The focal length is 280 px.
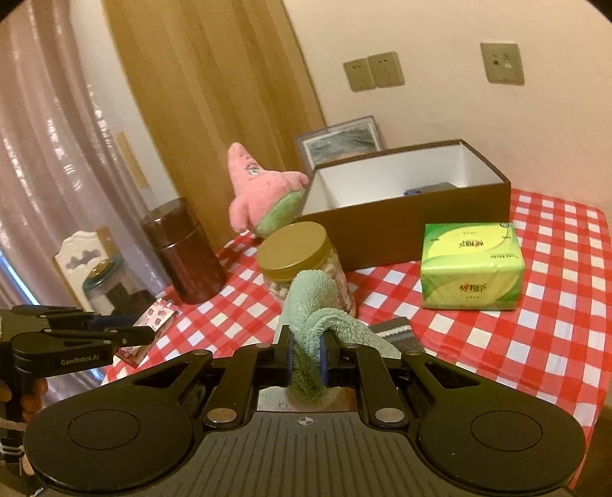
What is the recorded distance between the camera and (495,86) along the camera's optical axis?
1.334 ft

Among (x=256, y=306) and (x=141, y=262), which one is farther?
(x=141, y=262)

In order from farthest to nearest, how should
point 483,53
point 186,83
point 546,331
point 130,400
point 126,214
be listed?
point 126,214, point 186,83, point 483,53, point 546,331, point 130,400

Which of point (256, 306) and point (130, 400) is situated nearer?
point (130, 400)

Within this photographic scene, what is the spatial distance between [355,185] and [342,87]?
12.95 inches

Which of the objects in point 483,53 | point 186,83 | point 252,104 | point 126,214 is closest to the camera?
point 483,53

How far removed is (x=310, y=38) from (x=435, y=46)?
0.383m

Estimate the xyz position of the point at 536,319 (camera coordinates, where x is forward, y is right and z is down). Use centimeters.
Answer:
(27.5, 30.0, 7.1)

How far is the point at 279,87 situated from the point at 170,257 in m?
0.551

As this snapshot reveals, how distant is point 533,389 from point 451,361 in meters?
0.112

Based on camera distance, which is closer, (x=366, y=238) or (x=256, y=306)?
(x=366, y=238)

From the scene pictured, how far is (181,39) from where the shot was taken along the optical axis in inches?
18.59

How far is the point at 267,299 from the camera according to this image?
19.39 inches

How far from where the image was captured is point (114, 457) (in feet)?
0.119

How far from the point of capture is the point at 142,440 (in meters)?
0.043

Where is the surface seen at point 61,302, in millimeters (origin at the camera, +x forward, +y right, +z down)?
(1073, -1259, 193)

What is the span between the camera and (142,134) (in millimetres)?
571

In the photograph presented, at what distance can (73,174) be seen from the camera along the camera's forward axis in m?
0.972

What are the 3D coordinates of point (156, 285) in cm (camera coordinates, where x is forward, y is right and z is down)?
(138.3, -79.1, 10.9)

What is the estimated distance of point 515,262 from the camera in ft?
0.862

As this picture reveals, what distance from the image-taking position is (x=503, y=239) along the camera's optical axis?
11.57 inches

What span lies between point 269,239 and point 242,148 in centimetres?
38.3

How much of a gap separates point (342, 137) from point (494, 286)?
0.553m
